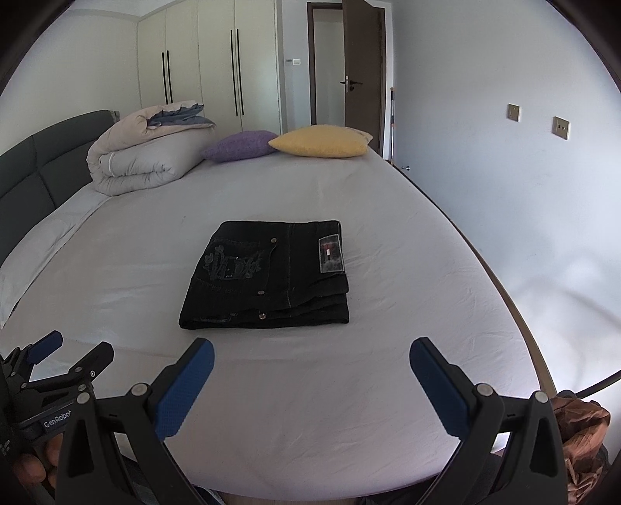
### I want to know how far the surface at (169, 201) is from the camera. Tell me briefly.
It's roughly 83.7 cm from the lens.

### Which is closer to where the photo was taken from, the surface at (406, 417) or the surface at (139, 127)? Tell me briefly.
Should be the surface at (406, 417).

### which of the surface at (307, 377) and the surface at (278, 297) does the camera see from farther away
Tell me briefly.
The surface at (278, 297), it's more distant.

### So how far away from us is the surface at (176, 131) in this picture? Tell me briefly.
It's 107.5 cm away.

